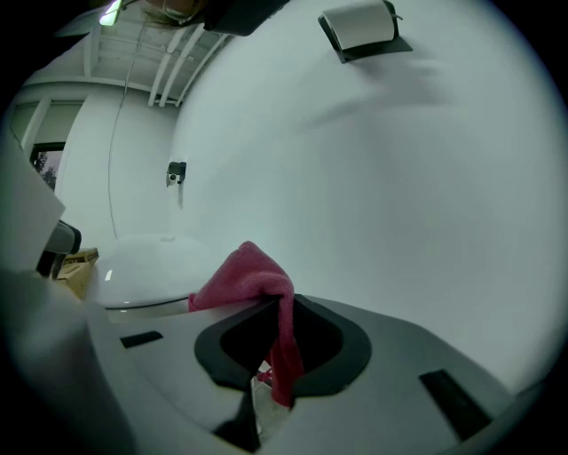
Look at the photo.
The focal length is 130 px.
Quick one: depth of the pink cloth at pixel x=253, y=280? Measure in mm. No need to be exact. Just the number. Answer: 83
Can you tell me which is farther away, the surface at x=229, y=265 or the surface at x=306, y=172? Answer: surface at x=306, y=172
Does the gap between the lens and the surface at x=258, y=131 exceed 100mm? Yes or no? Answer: Yes
